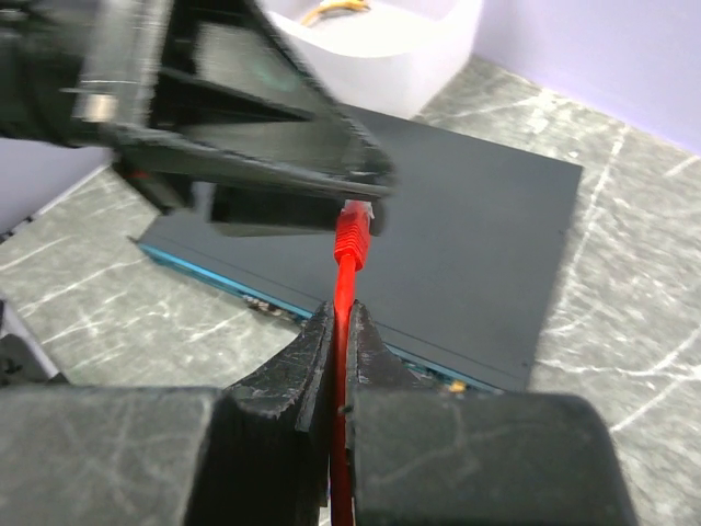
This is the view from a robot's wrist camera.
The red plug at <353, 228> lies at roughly 6.4 inches from the camera.
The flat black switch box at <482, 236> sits 18.2 inches from the camera.
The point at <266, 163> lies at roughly 5.4 inches from the camera.
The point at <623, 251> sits 19.3 inches from the camera.
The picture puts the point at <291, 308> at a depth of 17.4 inches.
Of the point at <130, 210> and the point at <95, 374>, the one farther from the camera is the point at <130, 210>.
